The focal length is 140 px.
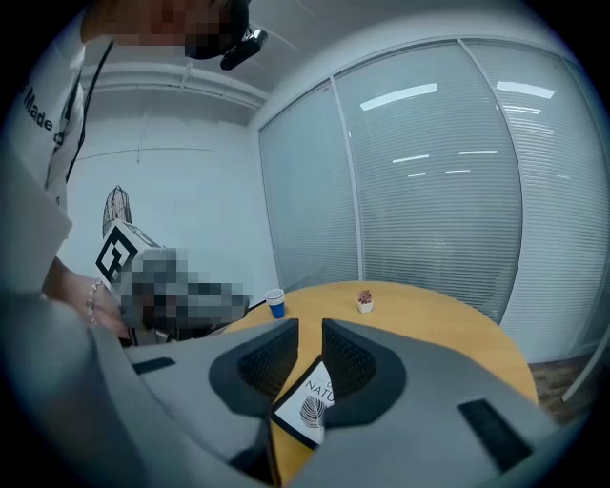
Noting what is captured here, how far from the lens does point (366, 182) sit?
90.1cm

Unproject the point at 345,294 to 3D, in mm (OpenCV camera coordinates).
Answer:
(187, 234, 665)

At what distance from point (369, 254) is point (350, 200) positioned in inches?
16.34

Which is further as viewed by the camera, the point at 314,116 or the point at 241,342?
the point at 314,116

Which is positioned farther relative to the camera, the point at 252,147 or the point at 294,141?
the point at 252,147

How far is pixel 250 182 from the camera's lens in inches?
64.30

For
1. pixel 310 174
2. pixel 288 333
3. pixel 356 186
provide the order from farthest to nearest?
pixel 310 174 → pixel 356 186 → pixel 288 333

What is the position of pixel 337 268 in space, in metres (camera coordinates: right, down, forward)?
(0.265, 0.192, 1.202)

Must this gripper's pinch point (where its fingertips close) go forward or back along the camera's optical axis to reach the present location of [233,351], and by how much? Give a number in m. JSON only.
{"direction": "back", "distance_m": 0.051}

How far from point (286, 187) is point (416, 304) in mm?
1386

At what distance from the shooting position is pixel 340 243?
1.136 meters

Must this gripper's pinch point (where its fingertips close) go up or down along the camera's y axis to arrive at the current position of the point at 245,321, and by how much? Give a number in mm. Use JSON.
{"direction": "down", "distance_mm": 257}

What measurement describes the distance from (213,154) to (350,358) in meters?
1.988

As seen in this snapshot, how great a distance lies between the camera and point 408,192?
0.745 metres

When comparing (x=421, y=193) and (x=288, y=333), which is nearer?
(x=288, y=333)

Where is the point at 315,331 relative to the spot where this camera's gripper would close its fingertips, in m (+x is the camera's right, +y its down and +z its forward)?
(0.035, 0.234, 0.337)

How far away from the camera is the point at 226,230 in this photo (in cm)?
145.5

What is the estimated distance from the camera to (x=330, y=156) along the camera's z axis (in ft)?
3.350

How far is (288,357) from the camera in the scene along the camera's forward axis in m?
0.087

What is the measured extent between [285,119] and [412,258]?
1691 millimetres

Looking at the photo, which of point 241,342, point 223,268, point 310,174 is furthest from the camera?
point 223,268

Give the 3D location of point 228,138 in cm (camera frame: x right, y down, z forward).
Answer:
(-97.0, -132.6, 141.2)

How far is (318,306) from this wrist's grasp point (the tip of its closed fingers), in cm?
53.1

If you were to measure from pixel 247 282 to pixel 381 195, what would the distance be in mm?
1600

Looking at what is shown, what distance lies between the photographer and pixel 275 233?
163.0cm

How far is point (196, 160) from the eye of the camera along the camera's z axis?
3.925 feet

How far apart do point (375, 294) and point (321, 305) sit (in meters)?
0.255
